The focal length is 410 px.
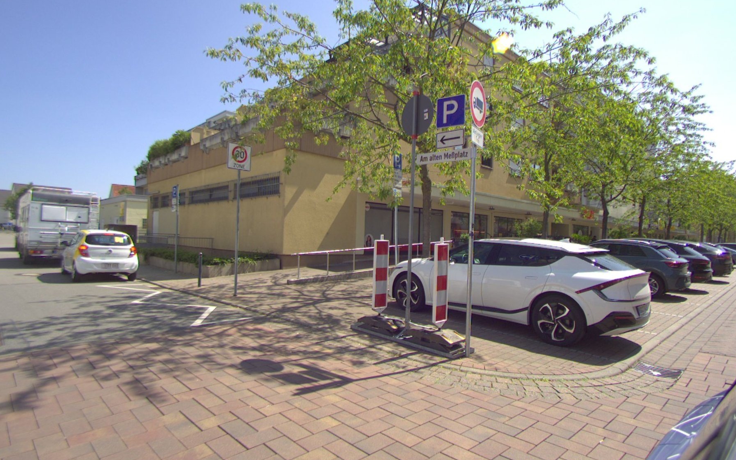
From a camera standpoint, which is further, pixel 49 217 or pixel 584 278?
pixel 49 217

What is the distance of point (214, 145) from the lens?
19050mm

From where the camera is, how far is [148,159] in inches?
1009

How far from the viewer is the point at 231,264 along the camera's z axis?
44.1 ft

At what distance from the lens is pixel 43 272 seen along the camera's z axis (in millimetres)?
13615

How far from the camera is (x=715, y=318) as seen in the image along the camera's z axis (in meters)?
9.12

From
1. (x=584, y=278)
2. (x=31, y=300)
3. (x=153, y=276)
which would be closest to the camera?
(x=584, y=278)

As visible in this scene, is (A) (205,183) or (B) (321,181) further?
(A) (205,183)

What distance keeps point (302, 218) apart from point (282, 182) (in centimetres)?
148

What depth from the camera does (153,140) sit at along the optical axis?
24264 millimetres

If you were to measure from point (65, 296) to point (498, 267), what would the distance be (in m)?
9.29

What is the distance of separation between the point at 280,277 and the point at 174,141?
532 inches

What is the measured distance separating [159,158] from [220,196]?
8869 millimetres

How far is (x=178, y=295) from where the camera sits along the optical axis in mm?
9578

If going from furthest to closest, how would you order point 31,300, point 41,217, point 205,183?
point 205,183, point 41,217, point 31,300

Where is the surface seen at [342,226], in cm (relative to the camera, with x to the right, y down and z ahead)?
(-105, -14, 1656)

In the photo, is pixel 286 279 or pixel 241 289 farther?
pixel 286 279

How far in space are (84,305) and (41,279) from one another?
5308 millimetres

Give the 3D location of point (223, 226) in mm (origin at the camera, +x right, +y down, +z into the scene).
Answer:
(-6502, -168, 18232)

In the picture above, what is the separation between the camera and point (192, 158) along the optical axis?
68.9 ft

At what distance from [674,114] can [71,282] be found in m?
25.1

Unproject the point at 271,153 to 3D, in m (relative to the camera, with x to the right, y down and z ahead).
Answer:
(-3.69, -2.80, 15.45)

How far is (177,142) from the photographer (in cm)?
2189
